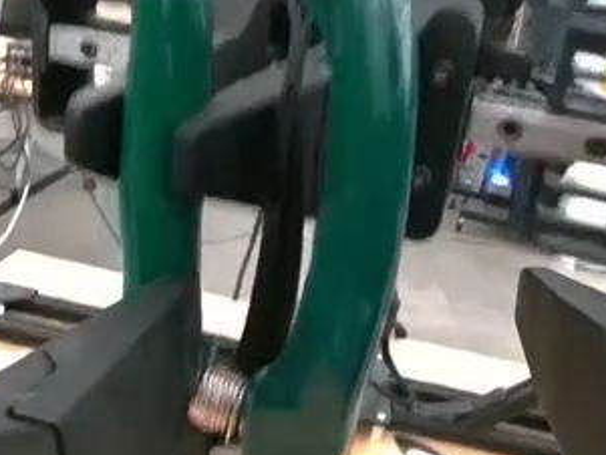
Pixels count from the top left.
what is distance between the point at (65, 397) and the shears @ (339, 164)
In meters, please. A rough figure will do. roughly 0.05m
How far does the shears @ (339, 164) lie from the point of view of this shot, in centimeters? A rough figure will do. roughly 9cm
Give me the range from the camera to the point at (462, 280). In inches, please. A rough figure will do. roughly 128in
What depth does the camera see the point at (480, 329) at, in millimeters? roughly 2826mm
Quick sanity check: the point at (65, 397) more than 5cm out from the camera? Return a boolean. true
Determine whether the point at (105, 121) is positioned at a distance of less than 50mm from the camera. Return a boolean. false
